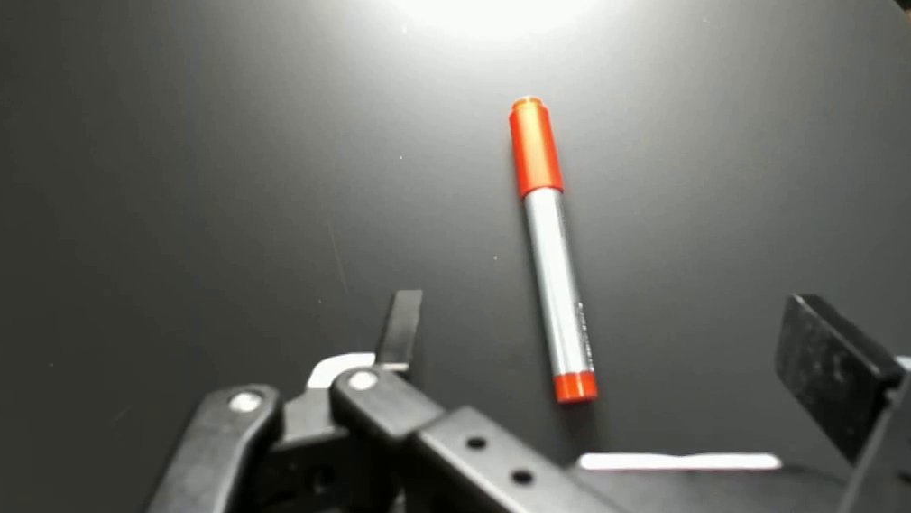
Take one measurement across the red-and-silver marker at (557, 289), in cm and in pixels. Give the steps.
True size: about 13.9 cm
Edge pixels: (525, 97), (576, 402)
Size in the image = sqrt((576 - 525)^2 + (402 - 97)^2) = 309 px
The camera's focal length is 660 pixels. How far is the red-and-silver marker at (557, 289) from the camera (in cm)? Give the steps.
Depth = focal length * true size / size in the image = 660 * 13.9 / 309 = 29.7 cm
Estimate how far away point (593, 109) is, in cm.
31.9
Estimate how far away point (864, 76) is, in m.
0.31
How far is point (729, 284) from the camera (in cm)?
28.1
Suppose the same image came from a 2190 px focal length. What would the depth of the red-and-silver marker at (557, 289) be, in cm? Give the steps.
Depth = focal length * true size / size in the image = 2190 * 13.9 / 309 = 98.5 cm
